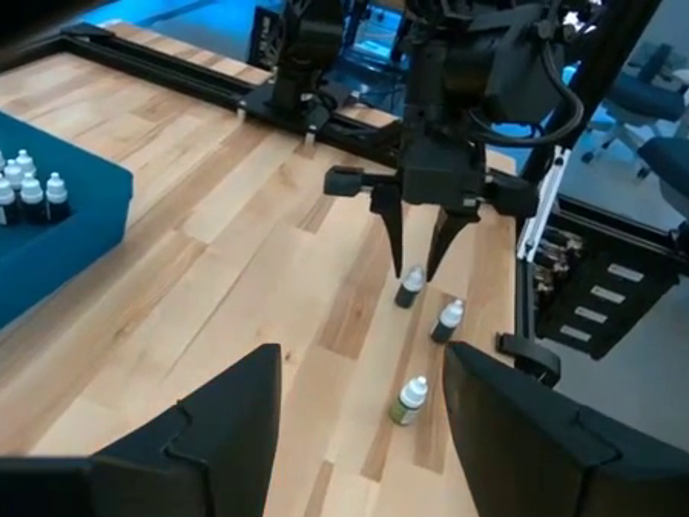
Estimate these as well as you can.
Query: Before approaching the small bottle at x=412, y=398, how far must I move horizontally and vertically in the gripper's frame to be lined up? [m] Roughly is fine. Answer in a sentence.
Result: Aligning the claw with the small bottle at x=412, y=398 in the gripper's own frame takes 0.06 m right and 0.16 m down.
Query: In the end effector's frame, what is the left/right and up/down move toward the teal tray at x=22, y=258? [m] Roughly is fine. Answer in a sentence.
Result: To center the teal tray at x=22, y=258 on the tool axis, the gripper moves 0.23 m left and 0.05 m down.
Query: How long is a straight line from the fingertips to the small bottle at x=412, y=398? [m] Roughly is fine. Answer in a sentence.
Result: Measured from the fingertips, the small bottle at x=412, y=398 is 0.28 m away.
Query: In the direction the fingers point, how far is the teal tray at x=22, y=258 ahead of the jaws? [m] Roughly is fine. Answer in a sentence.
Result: For the fingertips to be even with the teal tray at x=22, y=258, the arm must advance 0.25 m.
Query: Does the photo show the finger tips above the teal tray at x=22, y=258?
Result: No.
